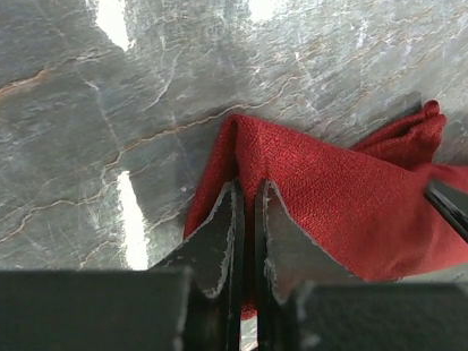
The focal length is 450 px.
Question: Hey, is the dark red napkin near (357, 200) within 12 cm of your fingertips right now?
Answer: Yes

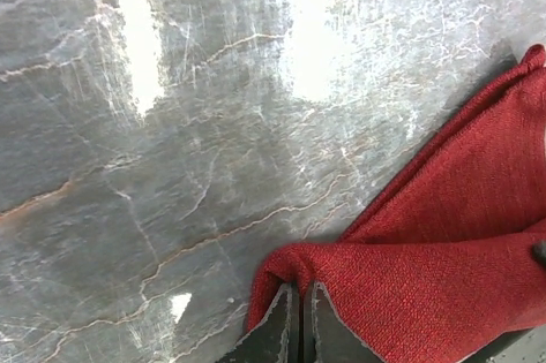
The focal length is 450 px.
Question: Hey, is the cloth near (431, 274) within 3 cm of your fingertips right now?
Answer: No

